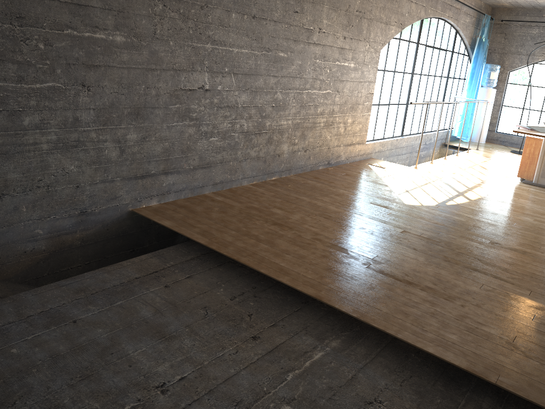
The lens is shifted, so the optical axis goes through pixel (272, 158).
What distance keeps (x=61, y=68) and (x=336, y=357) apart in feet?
7.04

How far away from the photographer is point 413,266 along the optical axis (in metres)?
2.93

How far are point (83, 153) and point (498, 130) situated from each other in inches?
1135

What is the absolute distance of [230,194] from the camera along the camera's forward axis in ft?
13.0

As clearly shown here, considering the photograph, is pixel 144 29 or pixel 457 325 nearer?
pixel 457 325

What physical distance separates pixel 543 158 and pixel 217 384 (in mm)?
5197

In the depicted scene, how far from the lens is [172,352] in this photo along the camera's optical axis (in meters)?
1.96

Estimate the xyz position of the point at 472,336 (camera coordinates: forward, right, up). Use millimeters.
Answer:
(2209, 940, -834)

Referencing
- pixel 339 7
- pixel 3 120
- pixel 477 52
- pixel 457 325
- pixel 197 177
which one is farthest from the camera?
pixel 477 52

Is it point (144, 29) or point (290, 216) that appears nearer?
point (144, 29)

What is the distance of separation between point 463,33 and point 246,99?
546cm

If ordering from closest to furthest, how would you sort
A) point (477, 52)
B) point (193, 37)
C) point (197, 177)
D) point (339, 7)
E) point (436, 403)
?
point (436, 403), point (193, 37), point (197, 177), point (339, 7), point (477, 52)

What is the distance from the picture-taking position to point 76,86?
2.81 meters

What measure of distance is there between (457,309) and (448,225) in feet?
4.80

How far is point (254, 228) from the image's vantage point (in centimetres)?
324

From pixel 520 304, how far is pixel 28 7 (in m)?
3.11

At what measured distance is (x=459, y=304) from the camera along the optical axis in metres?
2.50

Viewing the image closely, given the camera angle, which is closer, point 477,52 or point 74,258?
point 74,258

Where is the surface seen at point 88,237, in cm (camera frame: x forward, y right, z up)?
(311, -122, -52)

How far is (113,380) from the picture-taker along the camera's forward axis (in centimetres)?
177

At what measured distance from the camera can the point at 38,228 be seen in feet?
9.26

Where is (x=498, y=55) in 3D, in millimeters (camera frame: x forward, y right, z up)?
(8890, 4286, 1961)

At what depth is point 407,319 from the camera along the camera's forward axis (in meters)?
2.29
